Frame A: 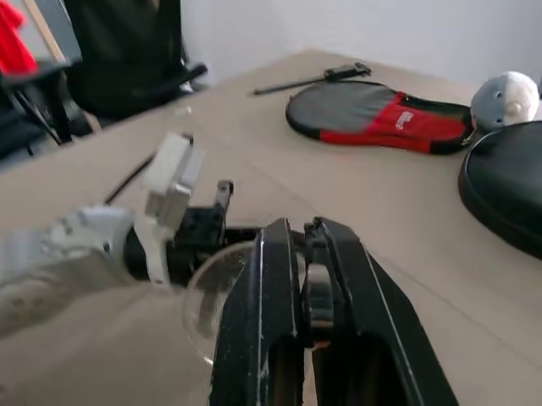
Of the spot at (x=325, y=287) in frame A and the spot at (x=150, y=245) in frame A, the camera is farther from the spot at (x=150, y=245) in frame A.
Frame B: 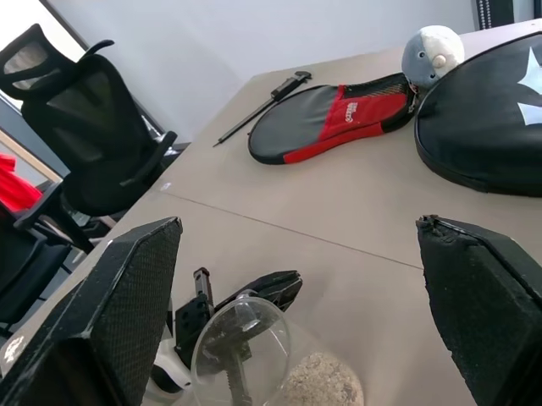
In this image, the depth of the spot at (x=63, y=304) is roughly 2.4in.
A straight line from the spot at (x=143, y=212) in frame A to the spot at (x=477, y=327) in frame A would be 10.4in long.
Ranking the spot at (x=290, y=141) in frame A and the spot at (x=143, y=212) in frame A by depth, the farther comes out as the spot at (x=290, y=141) in frame A.
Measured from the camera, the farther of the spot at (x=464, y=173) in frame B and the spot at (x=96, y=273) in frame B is the spot at (x=464, y=173) in frame B.
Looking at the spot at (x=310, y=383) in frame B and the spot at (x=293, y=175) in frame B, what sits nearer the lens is the spot at (x=310, y=383) in frame B.
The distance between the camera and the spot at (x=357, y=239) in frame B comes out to 13.8in.
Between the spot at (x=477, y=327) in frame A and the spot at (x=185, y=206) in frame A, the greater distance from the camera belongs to the spot at (x=477, y=327) in frame A.
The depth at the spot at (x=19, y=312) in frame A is 8.7in.
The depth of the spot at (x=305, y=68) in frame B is 28.8in.
